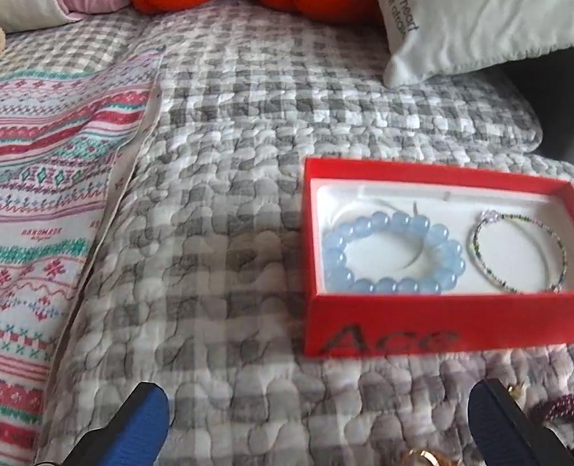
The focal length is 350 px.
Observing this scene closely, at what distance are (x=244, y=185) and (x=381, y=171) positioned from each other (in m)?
0.102

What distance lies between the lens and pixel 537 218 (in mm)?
234

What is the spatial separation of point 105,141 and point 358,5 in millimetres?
383

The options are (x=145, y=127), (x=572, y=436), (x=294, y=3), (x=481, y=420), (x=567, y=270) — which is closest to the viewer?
(x=481, y=420)

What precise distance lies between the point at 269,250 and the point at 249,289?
32 millimetres

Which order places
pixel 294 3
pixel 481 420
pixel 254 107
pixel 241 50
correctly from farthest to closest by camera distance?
pixel 294 3, pixel 241 50, pixel 254 107, pixel 481 420

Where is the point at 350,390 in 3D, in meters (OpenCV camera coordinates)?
(0.032, 0.080, 0.199)

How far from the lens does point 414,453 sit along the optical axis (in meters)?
0.176

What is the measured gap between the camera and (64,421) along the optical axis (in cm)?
18.9

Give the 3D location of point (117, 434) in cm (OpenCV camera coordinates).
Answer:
(-3.9, 4.5, 8.2)

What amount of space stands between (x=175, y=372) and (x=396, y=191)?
6.28 inches

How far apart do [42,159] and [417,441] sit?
0.403 m

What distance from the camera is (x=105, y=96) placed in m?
0.416

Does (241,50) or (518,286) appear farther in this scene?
(241,50)

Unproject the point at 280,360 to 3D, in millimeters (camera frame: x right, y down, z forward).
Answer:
(-4, 66, 210)

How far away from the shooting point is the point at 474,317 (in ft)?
0.605

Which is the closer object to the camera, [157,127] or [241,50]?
[157,127]

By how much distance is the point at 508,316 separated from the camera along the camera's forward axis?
0.185 m

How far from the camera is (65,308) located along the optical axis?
27.0cm

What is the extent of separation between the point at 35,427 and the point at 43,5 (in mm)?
693

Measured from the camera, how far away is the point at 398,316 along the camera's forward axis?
0.181m

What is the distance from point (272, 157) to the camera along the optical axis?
32.3 centimetres

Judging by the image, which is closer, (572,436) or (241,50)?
(572,436)
